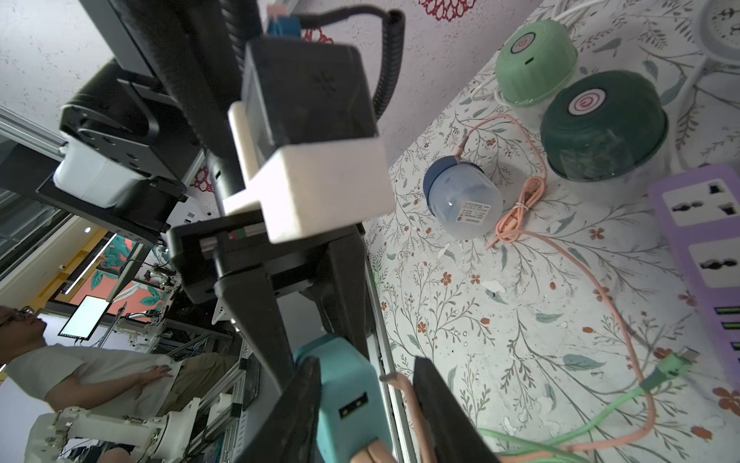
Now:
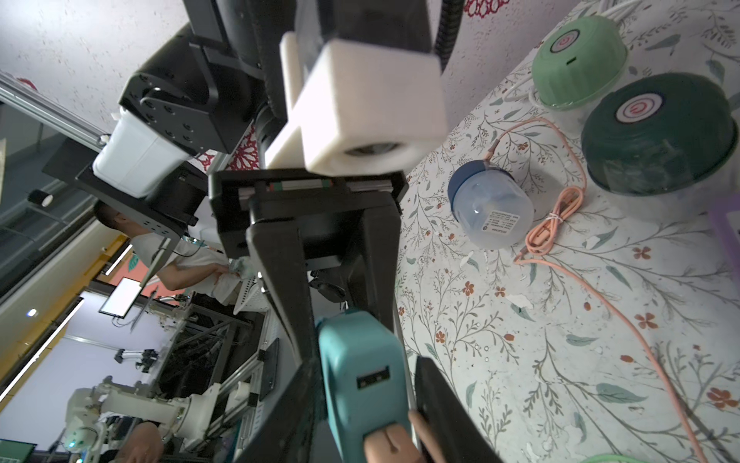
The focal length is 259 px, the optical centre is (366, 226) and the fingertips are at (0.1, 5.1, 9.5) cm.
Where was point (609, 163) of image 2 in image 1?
[565, 153]
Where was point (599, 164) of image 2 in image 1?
[557, 154]
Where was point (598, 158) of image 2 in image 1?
[555, 149]
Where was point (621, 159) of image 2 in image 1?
[574, 148]
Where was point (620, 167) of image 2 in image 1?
[574, 155]
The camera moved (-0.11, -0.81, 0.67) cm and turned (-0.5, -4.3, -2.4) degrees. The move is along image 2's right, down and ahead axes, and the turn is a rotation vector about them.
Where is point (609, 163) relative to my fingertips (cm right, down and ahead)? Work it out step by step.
Same point in image 1: (565, 153)
Lens distortion: small
With the camera's turn undone = (565, 153) rotated by (0.5, 4.3, 2.4) degrees = (602, 155)
Parallax in y = 155 − 163 = -8 px, too small to triangulate
Depth ≈ 22.2 cm
Right of the camera ≈ 20.9 cm
Down from the camera ≈ -5.0 cm
From the fingertips = (right, down, depth) − fingertips = (20.9, -5.0, 22.2) − (0.1, 5.1, 9.5) = (20.8, -10.1, 12.7) cm
If I closed now, would that point be between the fingertips? no
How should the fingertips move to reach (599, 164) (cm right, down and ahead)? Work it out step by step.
Same point in image 1: (557, 154)
Lens distortion: small
With the camera's turn undone = (557, 154) rotated by (0.5, 4.3, 2.4) degrees = (593, 156)
Parallax in y = 156 − 164 = -8 px, too small to triangulate
Depth ≈ 23.1 cm
Right of the camera ≈ 20.9 cm
Down from the camera ≈ -5.2 cm
From the fingertips = (right, down, depth) − fingertips = (20.9, -5.2, 23.1) − (0.1, 5.1, 9.5) = (20.8, -10.3, 13.6) cm
If I closed now, would that point be between the fingertips? no
